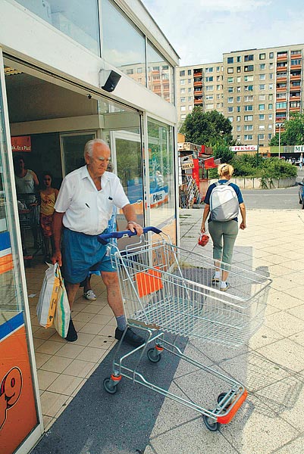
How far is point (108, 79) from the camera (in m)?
3.297
